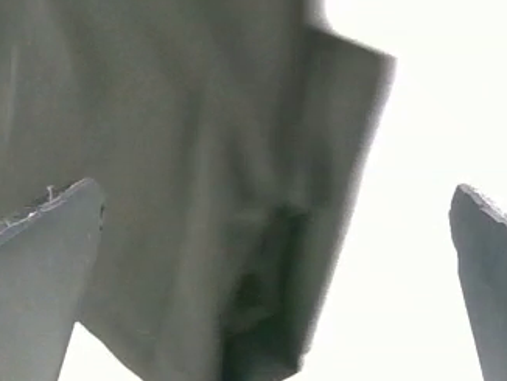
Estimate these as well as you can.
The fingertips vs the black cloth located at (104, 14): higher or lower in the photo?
In the photo, the fingertips appear lower than the black cloth located at (104, 14).
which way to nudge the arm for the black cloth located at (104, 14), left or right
Left.
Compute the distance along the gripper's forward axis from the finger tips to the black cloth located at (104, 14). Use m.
Estimated 0.141 meters.
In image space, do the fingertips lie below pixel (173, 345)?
No.
